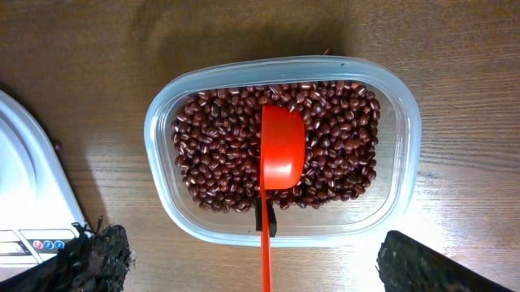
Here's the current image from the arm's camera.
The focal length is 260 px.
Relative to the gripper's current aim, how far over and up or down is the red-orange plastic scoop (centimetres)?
right: 1.5 cm; up: 0.1 cm

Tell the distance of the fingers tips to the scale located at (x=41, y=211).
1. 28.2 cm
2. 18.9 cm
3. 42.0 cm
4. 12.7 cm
1.

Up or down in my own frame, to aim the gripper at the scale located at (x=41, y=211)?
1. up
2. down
2.

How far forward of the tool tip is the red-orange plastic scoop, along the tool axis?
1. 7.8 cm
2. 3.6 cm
1.

